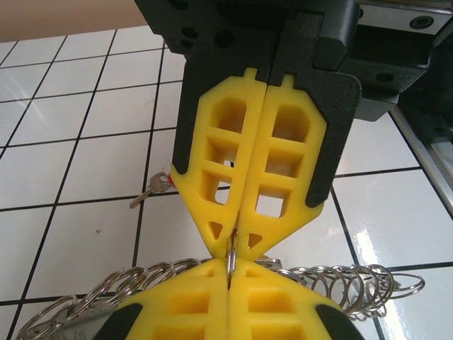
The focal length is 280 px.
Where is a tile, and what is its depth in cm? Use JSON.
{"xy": [397, 219], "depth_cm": 26.3}
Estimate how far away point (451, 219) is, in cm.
25.8
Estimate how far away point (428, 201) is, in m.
0.271
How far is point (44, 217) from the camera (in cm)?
30.1
